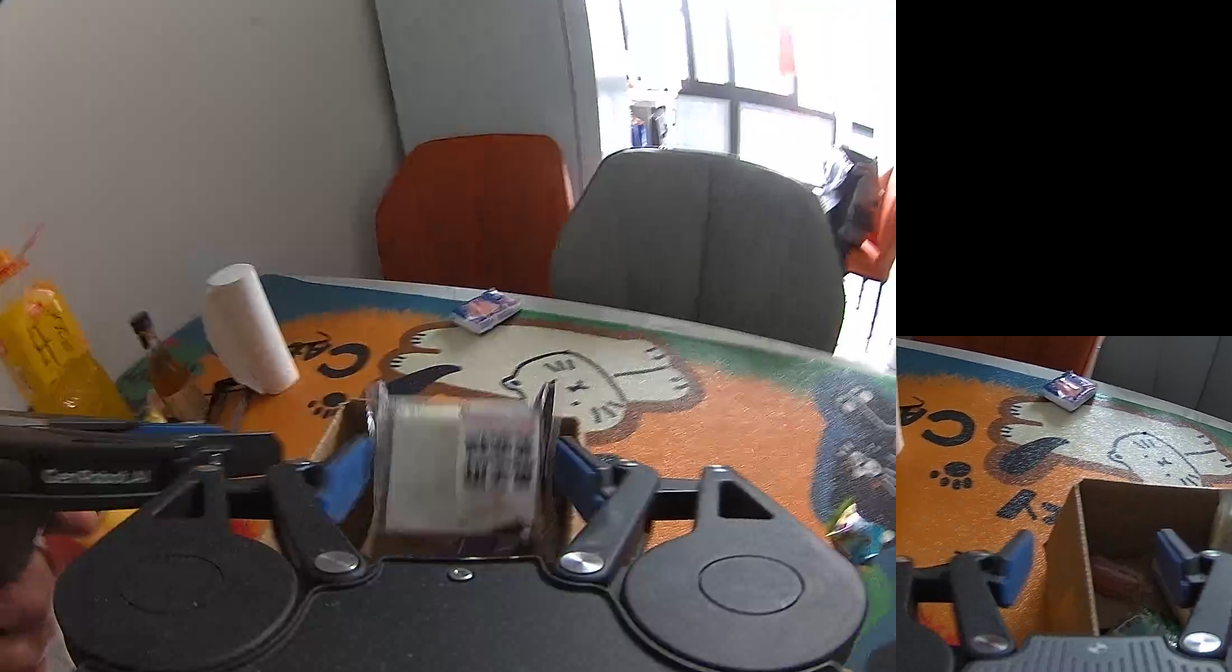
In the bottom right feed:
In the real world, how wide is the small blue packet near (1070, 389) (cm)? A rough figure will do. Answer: 6 centimetres
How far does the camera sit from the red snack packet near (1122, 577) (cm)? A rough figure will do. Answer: 28 centimetres
